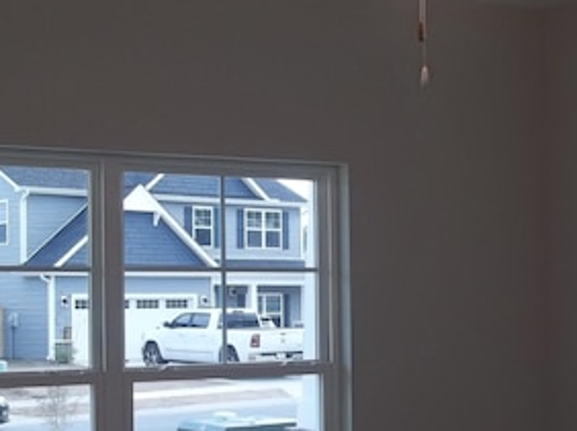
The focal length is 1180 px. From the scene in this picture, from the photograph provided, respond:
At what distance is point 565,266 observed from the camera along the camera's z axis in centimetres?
468

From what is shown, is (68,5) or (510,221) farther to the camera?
(510,221)

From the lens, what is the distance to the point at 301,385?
14.0 feet

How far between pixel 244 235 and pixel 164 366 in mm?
553

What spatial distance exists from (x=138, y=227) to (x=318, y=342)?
0.81m

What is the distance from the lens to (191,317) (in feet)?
13.3

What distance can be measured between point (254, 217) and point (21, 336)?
0.95 meters

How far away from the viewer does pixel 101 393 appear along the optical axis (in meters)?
3.85

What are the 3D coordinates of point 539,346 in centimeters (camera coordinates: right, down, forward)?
(101, 53, 472)

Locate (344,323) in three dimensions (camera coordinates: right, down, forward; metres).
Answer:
(0.21, 0.40, 4.29)

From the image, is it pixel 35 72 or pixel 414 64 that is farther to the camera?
pixel 414 64

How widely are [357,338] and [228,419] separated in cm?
56

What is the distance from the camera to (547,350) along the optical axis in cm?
474

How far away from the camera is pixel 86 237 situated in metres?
3.90

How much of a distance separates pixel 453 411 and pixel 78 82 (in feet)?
6.14

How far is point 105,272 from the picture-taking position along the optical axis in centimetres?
389

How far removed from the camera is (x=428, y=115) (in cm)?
451

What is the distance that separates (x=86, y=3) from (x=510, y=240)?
1.90 metres

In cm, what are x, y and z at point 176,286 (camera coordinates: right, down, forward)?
(-38, 25, 404)

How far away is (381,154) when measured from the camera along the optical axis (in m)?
4.40
